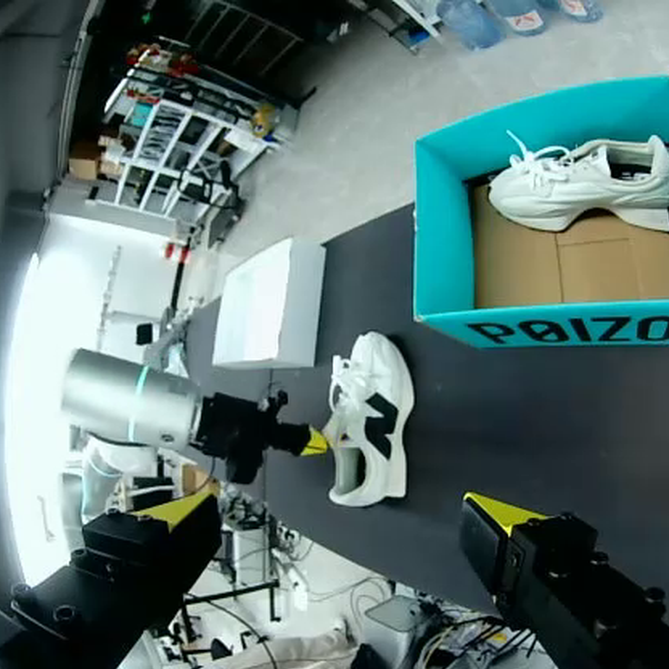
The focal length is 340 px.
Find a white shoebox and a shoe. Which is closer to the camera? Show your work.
White shoebox: pixel (269, 309), depth ~ 92.6 cm
Shoe: pixel (369, 393), depth ~ 53.7 cm
Compare the depths: 53.7 < 92.6
Closer to the camera: shoe
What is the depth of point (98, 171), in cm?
309.1
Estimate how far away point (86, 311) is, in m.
3.53
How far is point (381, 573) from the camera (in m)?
0.56
